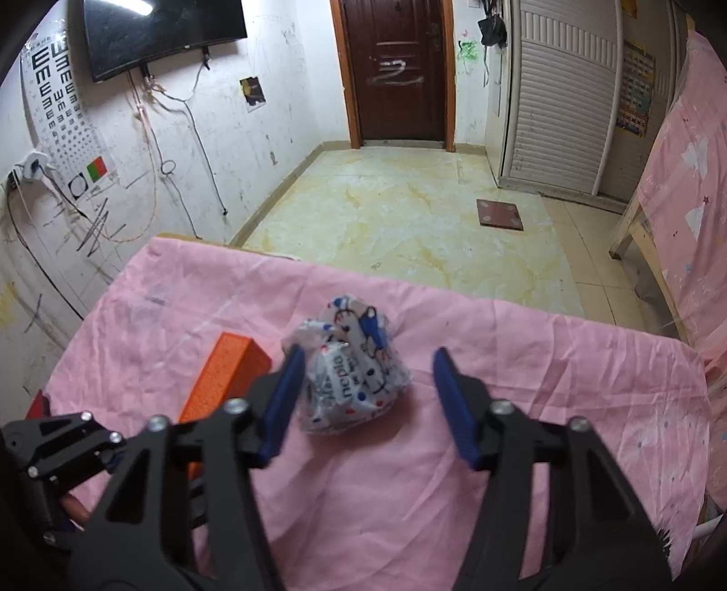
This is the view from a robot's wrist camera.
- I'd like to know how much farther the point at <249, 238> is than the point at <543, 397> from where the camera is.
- 143.2 cm
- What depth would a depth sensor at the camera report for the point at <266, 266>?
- 19.3 cm
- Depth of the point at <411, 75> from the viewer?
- 177.2 cm
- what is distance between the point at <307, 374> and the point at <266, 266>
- 10.1 cm
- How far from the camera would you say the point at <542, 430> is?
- 6.3 cm
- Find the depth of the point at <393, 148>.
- 221.5 cm
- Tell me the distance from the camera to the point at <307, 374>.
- 12.3 cm
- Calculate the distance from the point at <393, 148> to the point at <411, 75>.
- 69.1 cm
